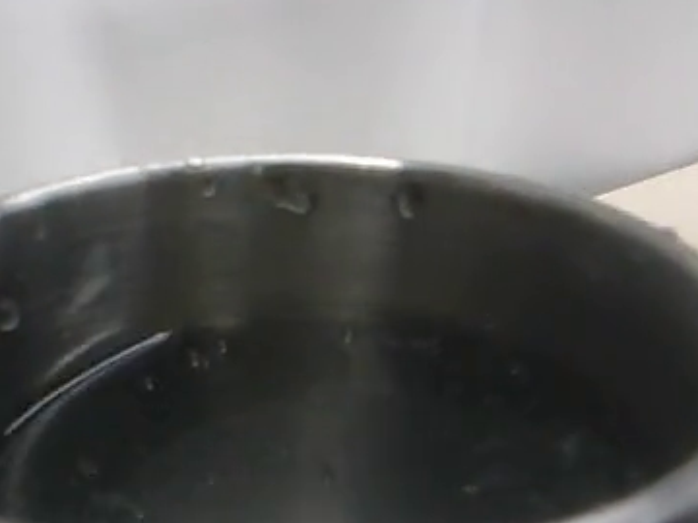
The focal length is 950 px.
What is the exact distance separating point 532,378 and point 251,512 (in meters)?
0.04

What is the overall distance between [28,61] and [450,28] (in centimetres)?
17.3

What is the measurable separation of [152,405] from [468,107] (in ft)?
0.97

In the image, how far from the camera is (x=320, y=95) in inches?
14.32

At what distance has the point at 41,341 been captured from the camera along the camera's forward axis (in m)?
0.13

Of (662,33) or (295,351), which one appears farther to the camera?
(662,33)

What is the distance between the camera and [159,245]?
0.449 feet

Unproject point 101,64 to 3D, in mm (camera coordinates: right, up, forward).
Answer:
(-81, 64, 309)

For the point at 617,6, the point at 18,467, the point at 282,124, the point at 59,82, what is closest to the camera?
the point at 18,467

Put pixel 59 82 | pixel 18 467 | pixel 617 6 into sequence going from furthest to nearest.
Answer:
pixel 617 6 → pixel 59 82 → pixel 18 467

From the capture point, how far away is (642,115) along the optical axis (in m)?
0.48

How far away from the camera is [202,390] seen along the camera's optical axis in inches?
5.60

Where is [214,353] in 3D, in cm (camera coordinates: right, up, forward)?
(-2.0, -1.4, 14.3)

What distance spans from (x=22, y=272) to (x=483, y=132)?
0.32 metres

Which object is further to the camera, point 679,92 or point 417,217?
point 679,92

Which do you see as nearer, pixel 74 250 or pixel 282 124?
pixel 74 250

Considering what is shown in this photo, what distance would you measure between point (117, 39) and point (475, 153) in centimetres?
17.7

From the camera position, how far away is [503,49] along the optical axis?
411 mm

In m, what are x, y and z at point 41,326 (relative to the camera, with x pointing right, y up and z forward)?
(-0.042, -0.009, 0.129)

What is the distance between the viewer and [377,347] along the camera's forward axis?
144 millimetres

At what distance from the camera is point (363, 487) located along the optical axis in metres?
0.14

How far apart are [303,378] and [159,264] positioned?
0.03m

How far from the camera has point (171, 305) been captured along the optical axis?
0.14m
